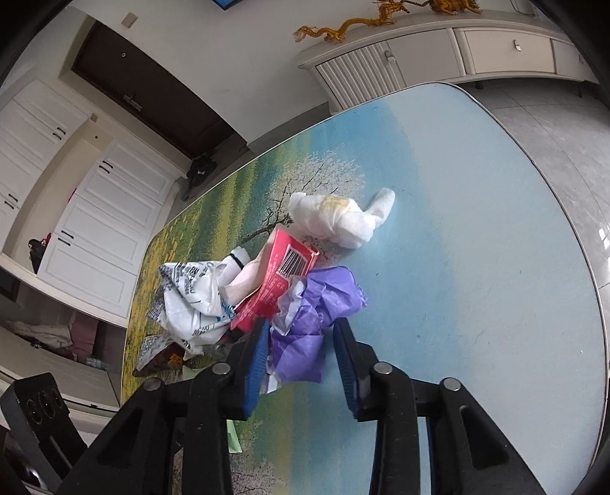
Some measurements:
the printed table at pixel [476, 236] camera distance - 4.1 in
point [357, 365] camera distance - 3.1 in
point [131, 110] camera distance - 55.0 in
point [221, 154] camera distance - 69.0 in
